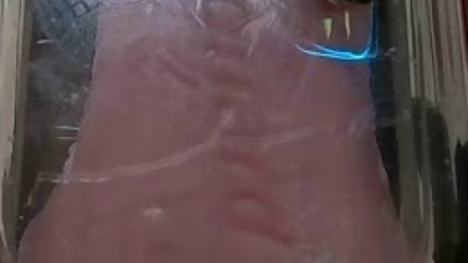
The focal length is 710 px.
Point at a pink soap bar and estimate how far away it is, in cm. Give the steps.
Position in the image: (218, 262)
Opposite edges: (45, 202), (390, 198)
Apparent span = sqrt((390 - 45)^2 + (202 - 198)^2) = 345 px
Physical span ≈ 3.9 cm
Distance = focal length * physical span / apparent span = 710 * 3.9 / 345 = 8.0 cm
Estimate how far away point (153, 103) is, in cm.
8.1
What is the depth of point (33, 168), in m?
0.081
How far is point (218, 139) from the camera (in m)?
0.080
